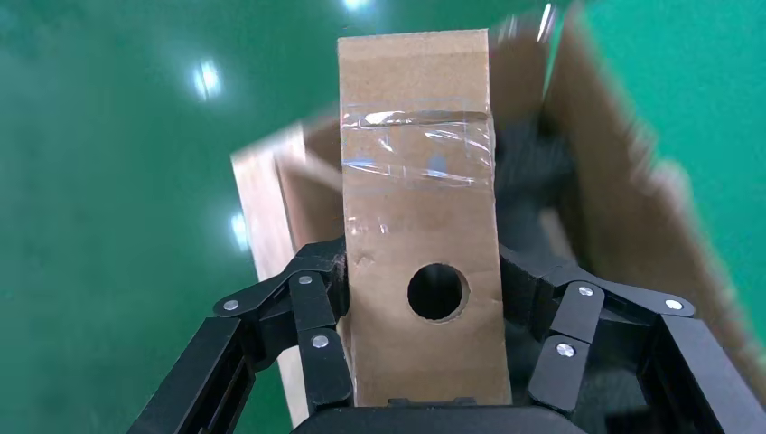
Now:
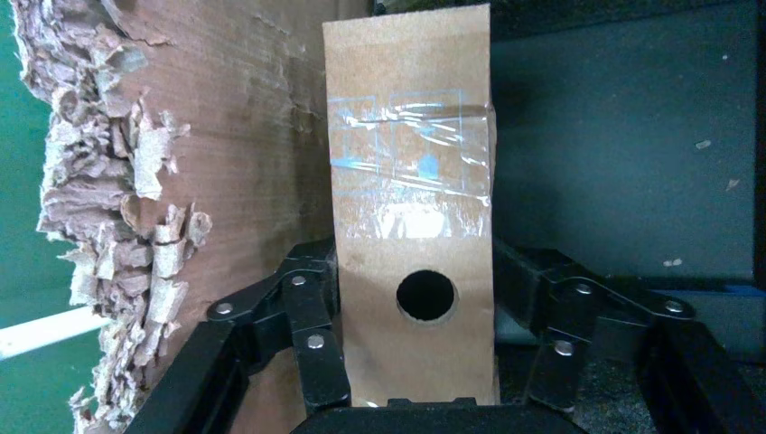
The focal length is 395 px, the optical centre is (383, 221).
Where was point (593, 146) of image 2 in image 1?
hidden
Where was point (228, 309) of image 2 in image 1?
on the gripper
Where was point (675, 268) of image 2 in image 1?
hidden
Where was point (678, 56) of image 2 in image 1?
[506, 228]
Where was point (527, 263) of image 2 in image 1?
on the gripper
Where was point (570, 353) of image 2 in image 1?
on the gripper
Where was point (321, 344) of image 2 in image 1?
on the gripper
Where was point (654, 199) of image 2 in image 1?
hidden
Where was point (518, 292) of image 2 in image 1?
on the gripper
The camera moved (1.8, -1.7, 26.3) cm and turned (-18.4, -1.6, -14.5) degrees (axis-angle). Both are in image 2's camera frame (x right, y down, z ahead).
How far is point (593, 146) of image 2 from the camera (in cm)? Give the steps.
In image 1: hidden, so can't triangulate
Estimated depth ≈ 23.5 cm
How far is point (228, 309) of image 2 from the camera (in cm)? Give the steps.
In image 1: it moves with the camera, so can't triangulate
Estimated depth ≈ 11.0 cm
